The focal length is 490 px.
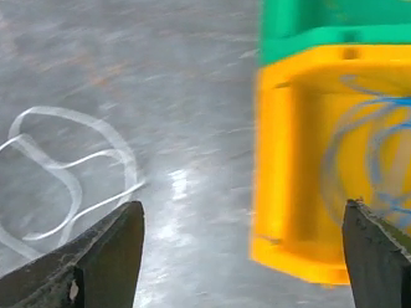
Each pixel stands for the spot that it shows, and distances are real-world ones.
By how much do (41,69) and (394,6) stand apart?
10.35 inches

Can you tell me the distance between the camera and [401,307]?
9.2cm

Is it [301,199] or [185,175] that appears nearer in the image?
[301,199]

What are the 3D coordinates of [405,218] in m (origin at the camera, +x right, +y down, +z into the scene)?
(0.125, 0.040, 0.292)

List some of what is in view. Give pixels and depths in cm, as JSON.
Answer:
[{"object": "yellow bin", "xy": [278, 167], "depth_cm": 28.2}]

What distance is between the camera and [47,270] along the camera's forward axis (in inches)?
3.84

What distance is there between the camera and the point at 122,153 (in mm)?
360

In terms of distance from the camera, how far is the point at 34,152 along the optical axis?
381 mm

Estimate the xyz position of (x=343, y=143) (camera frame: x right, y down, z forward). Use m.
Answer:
(0.090, -0.007, 0.309)

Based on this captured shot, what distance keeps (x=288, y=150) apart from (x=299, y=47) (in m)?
0.06

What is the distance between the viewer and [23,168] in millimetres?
382

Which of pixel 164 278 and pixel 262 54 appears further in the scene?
pixel 164 278

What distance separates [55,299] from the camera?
0.09 meters

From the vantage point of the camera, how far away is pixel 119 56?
367mm

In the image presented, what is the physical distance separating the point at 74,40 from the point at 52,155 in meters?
0.09

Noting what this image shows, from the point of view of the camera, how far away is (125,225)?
131 mm

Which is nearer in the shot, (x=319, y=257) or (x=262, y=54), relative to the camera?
(x=319, y=257)

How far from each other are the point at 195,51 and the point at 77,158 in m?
0.12
